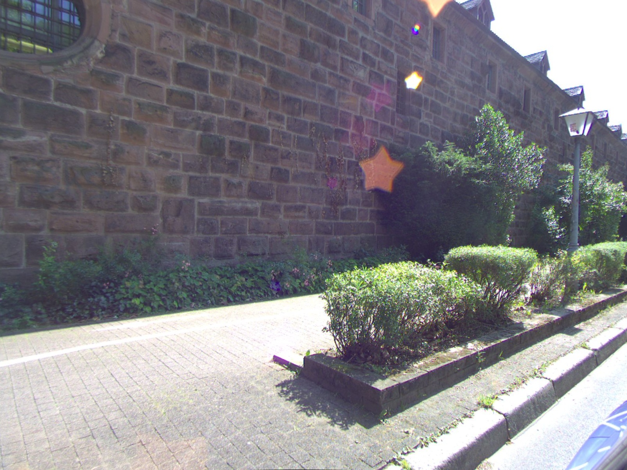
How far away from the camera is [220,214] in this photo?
7.87 metres

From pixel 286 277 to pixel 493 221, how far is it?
8.21 meters

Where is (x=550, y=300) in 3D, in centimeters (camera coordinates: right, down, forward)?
(370, 99, 620)

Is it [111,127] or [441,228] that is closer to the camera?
[111,127]

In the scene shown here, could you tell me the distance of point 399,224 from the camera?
11106 mm

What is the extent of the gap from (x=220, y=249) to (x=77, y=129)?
10.6 feet

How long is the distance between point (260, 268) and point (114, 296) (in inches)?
99.5

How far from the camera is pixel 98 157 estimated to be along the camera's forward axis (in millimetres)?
6302

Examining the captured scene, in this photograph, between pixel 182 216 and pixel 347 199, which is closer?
pixel 182 216

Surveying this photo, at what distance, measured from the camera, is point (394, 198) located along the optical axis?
437 inches

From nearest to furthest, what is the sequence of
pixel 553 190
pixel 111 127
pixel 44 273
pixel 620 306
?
pixel 44 273 → pixel 111 127 → pixel 620 306 → pixel 553 190

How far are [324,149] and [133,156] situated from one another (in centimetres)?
468

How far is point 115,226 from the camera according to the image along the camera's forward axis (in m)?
6.52

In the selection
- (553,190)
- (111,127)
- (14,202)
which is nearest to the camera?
(14,202)

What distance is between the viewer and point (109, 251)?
609cm

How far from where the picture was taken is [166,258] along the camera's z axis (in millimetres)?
7138

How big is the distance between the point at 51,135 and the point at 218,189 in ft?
9.63

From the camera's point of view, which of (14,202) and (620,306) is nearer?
(14,202)

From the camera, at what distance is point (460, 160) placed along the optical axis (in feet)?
34.1

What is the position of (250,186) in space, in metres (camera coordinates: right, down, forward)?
(-1.36, -1.01, 8.30)

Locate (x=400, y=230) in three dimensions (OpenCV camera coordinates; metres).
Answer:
(2.59, -0.12, 11.73)

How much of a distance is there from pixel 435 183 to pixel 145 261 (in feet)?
27.2

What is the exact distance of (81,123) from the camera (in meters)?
6.09
